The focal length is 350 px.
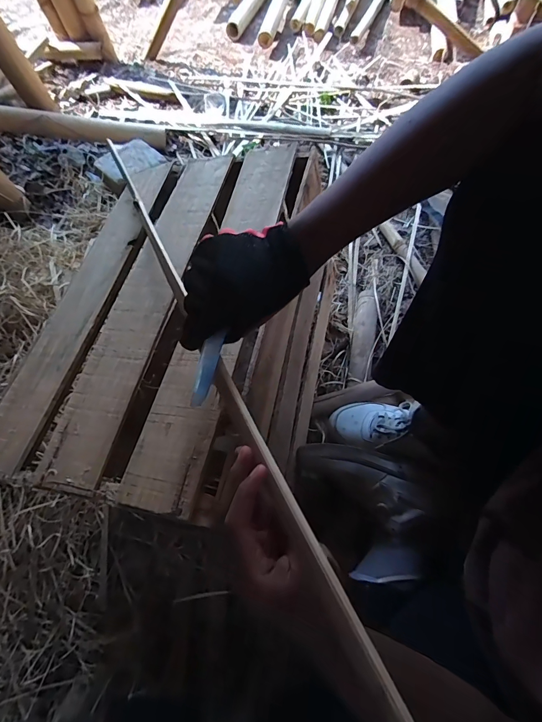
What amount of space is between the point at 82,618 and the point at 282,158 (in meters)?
0.900

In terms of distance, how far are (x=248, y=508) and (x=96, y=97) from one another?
1821 mm

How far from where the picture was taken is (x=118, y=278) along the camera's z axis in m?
0.540

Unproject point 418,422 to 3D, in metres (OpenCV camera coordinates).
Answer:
(0.236, 0.099, 0.564)

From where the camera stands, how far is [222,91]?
1.403 m

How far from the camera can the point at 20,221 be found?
42.49 inches

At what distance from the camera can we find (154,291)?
50.2 cm

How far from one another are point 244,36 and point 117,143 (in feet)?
3.036

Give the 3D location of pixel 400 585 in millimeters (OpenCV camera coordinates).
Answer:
(191, 332, 520)

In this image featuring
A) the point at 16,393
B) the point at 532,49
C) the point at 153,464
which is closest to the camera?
the point at 532,49

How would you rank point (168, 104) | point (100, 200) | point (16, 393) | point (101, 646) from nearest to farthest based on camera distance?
point (16, 393) → point (101, 646) → point (100, 200) → point (168, 104)

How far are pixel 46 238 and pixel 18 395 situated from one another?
0.775m

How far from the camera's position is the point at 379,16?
1528mm

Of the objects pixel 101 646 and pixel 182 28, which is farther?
pixel 182 28

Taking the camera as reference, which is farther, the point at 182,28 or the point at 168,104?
the point at 182,28

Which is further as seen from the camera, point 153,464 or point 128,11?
point 128,11

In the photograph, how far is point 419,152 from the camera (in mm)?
322

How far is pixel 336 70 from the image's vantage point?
143.8 centimetres

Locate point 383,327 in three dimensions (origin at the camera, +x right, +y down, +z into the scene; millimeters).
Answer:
(287, -85, 898)

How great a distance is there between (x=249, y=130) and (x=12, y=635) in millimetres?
1489

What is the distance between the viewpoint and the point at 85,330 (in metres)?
0.505

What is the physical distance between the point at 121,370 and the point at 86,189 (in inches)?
38.82

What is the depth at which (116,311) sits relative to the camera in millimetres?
505
